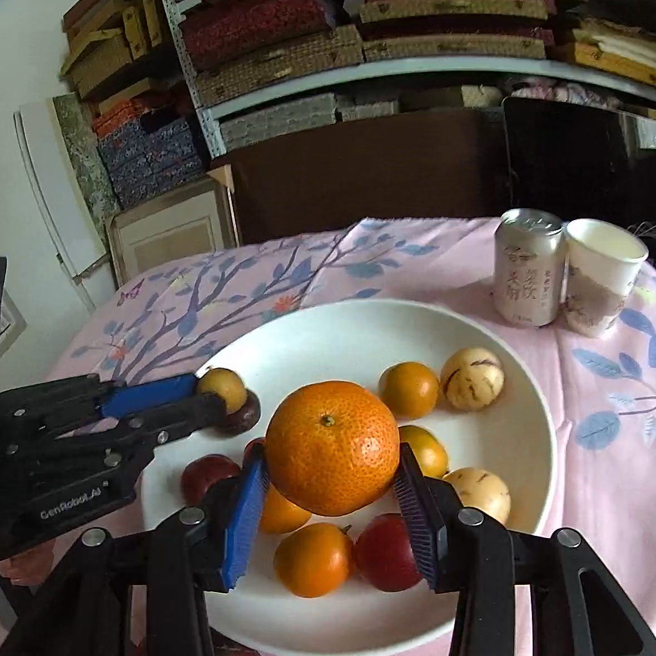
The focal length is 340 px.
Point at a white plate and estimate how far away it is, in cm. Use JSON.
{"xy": [340, 341], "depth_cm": 28.4}
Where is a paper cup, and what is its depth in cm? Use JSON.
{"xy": [606, 258], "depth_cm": 18.1}
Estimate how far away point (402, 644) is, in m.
0.102
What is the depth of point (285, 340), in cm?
28.9
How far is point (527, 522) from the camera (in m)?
0.130
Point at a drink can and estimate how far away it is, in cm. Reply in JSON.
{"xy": [528, 263], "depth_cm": 22.7}
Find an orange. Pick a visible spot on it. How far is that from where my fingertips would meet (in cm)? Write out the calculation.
Where the fingertips would meet: pixel (335, 459), depth ≈ 12.9 cm
Orange: pixel (331, 438), depth ≈ 9.6 cm
Forward = object depth - fingertip depth = 9.6 - 12.9 = -3.3 cm
Right of the fingertips ≈ -0.1 cm
Down from the fingertips ≈ -1.6 cm
Straight-line distance = sqrt(forward^2 + right^2 + down^2) = sqrt((-3.3)^2 + (-0.1)^2 + (-1.6)^2) = 3.7 cm
